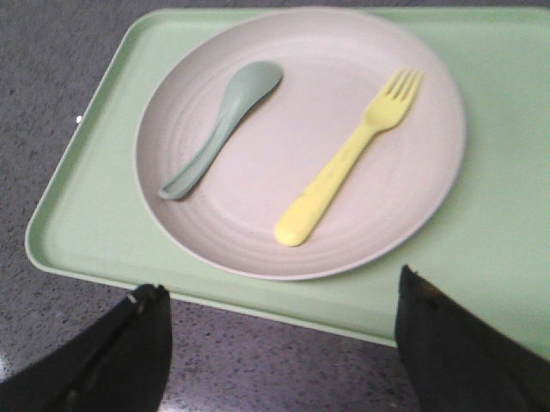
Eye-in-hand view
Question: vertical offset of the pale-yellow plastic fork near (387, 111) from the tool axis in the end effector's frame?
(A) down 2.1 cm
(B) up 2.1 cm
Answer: B

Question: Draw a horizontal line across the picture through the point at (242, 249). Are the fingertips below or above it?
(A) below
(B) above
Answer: A

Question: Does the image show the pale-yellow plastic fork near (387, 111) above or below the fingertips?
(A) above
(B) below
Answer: A

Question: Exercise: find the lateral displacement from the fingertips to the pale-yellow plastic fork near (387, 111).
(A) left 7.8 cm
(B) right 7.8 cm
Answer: B

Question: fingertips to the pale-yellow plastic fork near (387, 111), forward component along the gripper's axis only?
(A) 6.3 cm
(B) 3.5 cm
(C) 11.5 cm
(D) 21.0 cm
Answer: D

